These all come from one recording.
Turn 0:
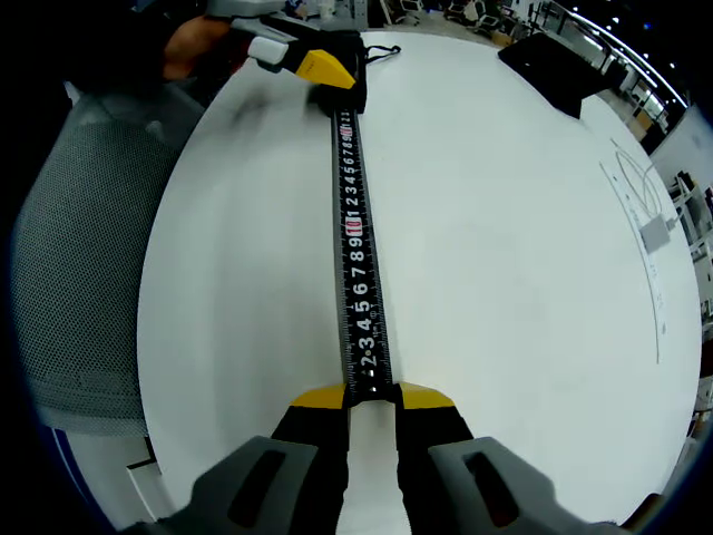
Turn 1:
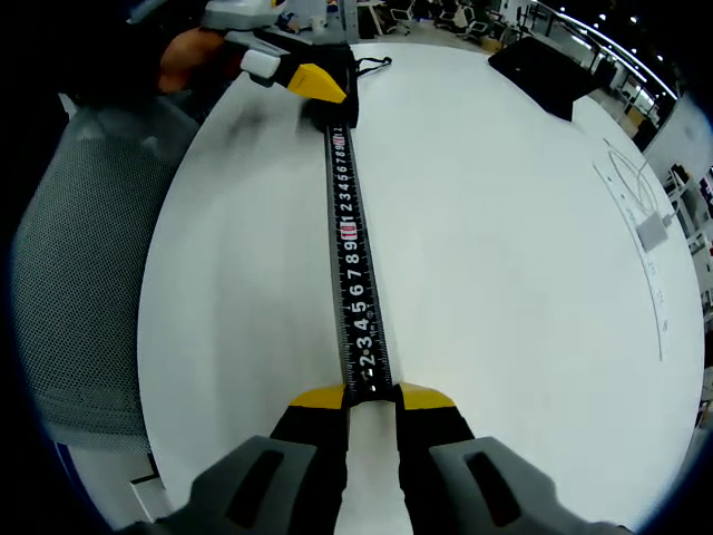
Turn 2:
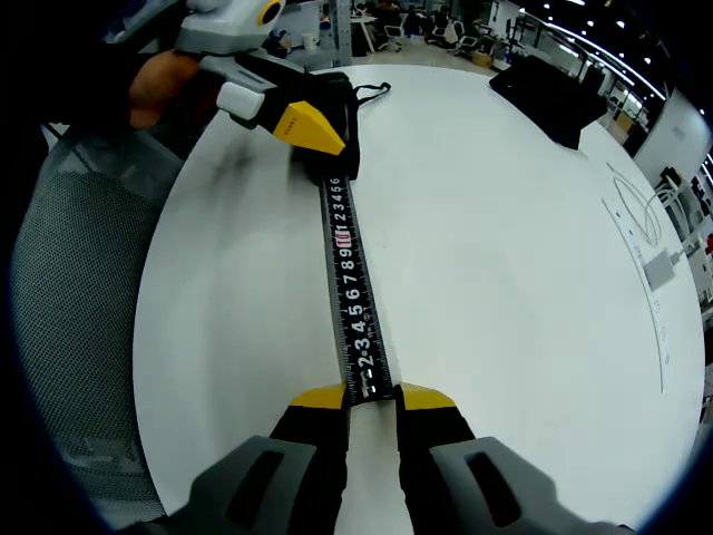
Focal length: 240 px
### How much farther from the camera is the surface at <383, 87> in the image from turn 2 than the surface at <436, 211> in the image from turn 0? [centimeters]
12.9 cm

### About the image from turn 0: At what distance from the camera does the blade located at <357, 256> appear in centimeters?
About 13.5 cm

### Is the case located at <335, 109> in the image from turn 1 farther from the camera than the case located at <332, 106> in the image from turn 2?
Yes

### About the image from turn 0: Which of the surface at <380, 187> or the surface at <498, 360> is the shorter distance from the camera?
The surface at <498, 360>

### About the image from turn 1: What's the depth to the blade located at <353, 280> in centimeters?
About 13.6 cm

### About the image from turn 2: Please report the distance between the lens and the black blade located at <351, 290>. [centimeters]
About 13.7 cm

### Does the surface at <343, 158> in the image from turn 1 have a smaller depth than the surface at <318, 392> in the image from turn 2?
No

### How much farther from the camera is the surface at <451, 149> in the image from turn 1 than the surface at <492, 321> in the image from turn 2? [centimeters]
5.0 cm

